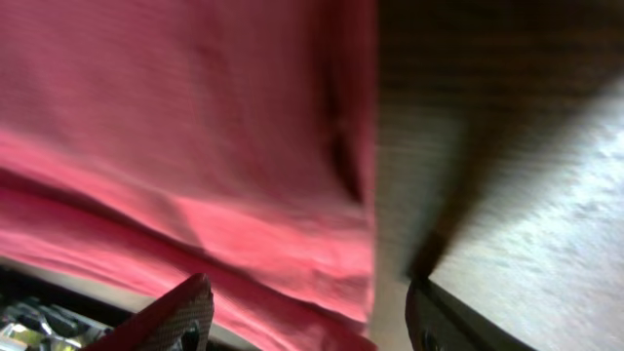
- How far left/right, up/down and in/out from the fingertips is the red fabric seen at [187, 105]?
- 2.7cm left; 5.6cm up; 0.2cm back
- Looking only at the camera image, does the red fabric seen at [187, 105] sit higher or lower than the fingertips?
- higher
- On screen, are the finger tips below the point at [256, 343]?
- no
